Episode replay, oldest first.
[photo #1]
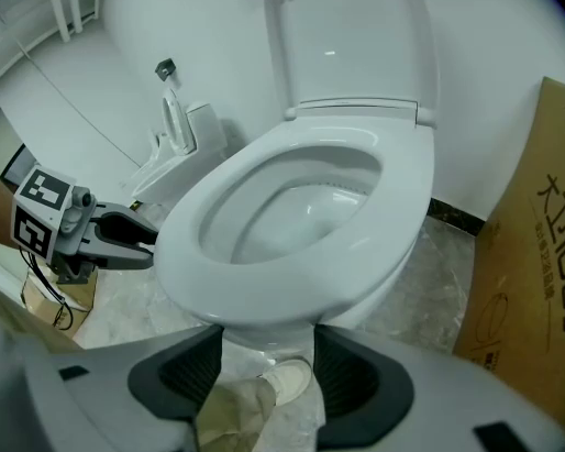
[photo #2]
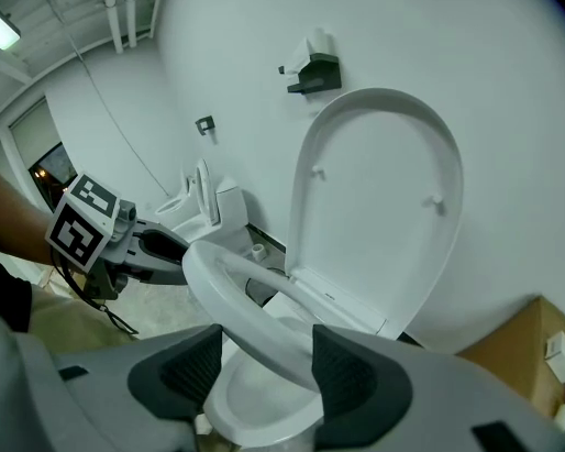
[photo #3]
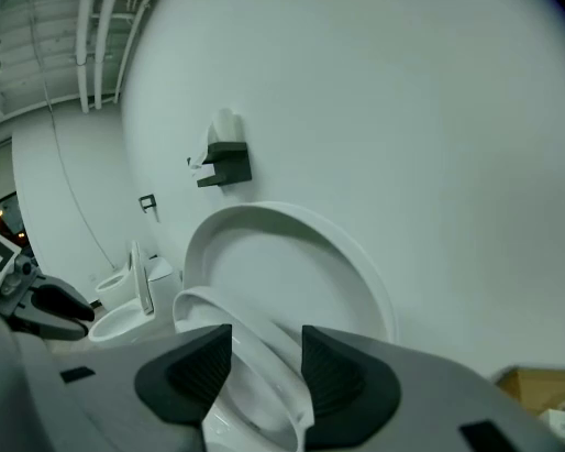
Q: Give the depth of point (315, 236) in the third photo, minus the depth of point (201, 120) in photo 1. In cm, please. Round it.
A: -71
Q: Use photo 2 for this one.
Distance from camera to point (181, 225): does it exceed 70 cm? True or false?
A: True.
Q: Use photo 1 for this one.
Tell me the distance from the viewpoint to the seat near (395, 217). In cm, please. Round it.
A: 12
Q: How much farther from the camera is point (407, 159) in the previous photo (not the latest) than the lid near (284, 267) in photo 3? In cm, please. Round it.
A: 7
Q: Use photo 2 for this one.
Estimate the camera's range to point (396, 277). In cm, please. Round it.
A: 34
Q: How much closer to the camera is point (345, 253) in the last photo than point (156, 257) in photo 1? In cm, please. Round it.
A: 2
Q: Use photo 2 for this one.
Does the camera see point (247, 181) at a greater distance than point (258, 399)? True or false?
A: True.
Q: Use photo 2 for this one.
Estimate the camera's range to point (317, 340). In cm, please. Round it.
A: 8
